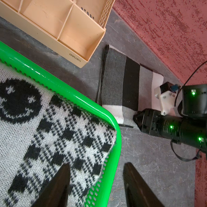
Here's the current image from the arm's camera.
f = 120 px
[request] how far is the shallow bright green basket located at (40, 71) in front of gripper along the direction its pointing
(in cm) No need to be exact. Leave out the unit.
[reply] 13
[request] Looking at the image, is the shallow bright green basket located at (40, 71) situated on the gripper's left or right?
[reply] left
